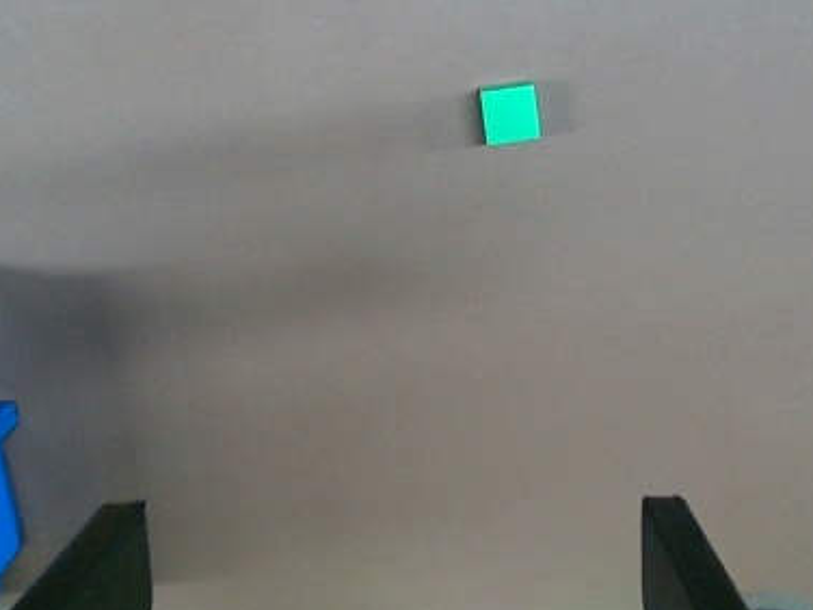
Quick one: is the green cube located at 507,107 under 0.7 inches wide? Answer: No
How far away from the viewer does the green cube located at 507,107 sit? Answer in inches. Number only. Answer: 21.6
